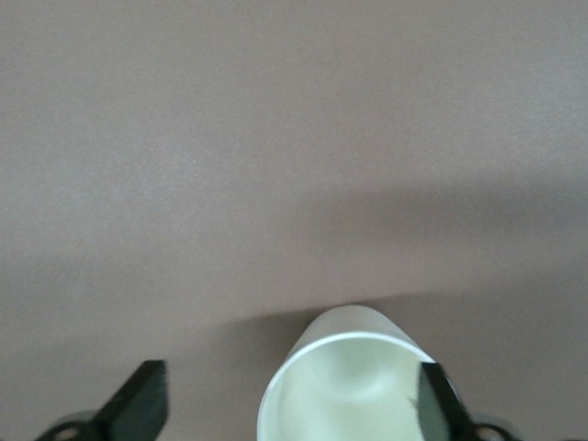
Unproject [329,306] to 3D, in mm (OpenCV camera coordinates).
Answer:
(20, 47, 245)

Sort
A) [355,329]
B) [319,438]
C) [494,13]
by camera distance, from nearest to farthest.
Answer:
[355,329] → [319,438] → [494,13]

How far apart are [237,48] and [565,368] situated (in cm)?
25.3

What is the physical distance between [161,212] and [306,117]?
3.72 inches

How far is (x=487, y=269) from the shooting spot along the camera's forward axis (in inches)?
9.41

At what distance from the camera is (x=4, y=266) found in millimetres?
252

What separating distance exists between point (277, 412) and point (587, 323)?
0.592ft

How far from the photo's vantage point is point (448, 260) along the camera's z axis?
0.240 meters

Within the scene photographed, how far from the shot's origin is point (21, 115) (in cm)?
24.7

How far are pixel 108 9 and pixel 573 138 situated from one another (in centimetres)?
26.1

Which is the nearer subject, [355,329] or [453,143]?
[355,329]

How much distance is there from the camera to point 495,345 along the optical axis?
0.241 m

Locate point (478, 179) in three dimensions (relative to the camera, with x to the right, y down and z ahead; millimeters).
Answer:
(101, -23, 237)

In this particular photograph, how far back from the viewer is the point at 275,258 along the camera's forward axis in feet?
0.802

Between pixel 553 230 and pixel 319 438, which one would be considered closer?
pixel 319 438

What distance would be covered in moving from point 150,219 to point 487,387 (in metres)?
0.209

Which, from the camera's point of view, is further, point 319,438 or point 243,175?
point 243,175

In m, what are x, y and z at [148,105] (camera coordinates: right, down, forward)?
(-0.078, -0.062, 0.243)

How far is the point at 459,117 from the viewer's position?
235 millimetres

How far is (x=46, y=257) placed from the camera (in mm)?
251

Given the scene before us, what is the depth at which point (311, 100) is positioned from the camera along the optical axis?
23.9cm

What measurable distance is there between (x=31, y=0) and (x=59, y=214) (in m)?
0.115

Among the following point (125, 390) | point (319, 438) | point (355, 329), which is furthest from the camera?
point (319, 438)
